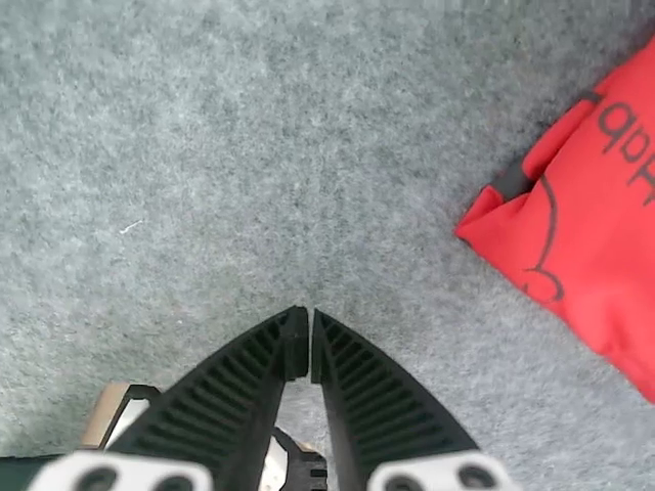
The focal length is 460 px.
[INFO] camera-to-red shirt located at (583, 226) distance: 186 mm
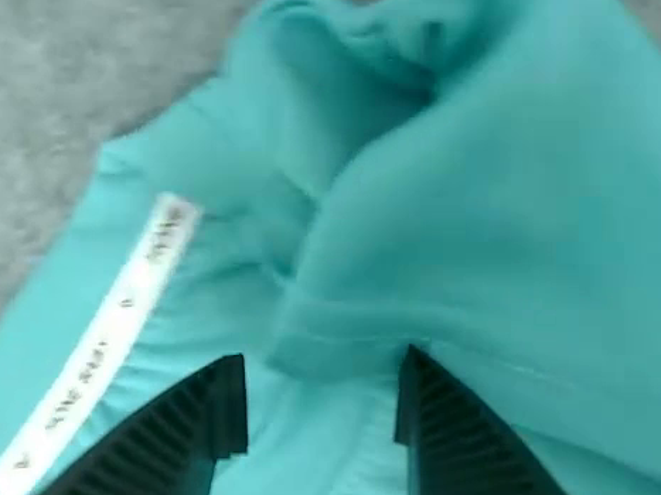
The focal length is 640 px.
[INFO] camera-to-white tape located at (101, 350) distance: 142 mm
